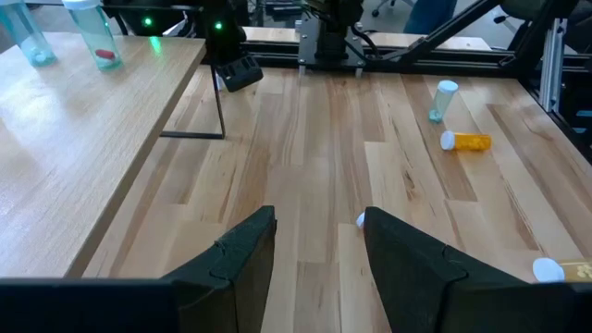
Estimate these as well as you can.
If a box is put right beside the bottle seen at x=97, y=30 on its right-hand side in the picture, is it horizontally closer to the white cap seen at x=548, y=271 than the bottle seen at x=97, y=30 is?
Yes
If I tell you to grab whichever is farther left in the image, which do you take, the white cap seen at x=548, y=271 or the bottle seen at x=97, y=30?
The bottle
